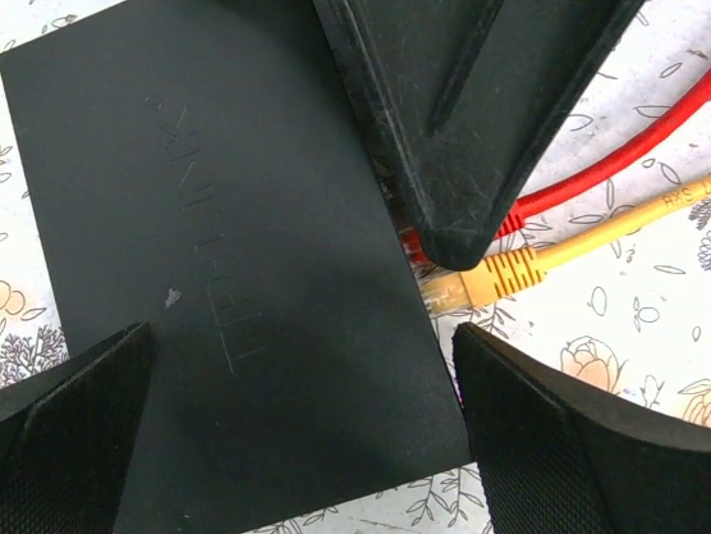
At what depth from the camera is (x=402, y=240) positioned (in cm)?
14.6

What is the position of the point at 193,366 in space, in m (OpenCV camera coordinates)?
(-0.043, 0.026, 0.143)

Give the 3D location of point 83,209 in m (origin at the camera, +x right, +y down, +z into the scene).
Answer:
(-0.078, -0.017, 0.152)

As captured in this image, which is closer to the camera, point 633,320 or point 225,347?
point 225,347

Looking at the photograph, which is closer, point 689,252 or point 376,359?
point 376,359

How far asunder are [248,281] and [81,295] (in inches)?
1.92

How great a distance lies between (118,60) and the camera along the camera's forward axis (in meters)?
0.158

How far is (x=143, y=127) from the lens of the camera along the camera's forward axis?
0.153m

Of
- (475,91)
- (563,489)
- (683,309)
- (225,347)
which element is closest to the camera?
(563,489)

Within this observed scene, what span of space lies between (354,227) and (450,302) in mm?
37

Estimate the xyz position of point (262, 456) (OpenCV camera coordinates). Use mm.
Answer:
(-24, 48, 139)

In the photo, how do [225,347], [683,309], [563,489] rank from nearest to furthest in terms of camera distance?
[563,489]
[225,347]
[683,309]

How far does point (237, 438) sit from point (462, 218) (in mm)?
79

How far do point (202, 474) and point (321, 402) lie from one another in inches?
1.43

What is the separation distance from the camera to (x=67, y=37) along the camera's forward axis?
161 millimetres

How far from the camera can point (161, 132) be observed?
15.3cm

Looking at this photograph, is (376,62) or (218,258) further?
(218,258)

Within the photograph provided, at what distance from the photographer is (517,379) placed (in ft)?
0.351

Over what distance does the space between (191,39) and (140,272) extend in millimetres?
70

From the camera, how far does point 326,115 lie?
151 mm

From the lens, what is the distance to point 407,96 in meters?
0.125

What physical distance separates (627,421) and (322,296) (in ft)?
0.259

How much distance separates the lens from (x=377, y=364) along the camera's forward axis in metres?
0.140
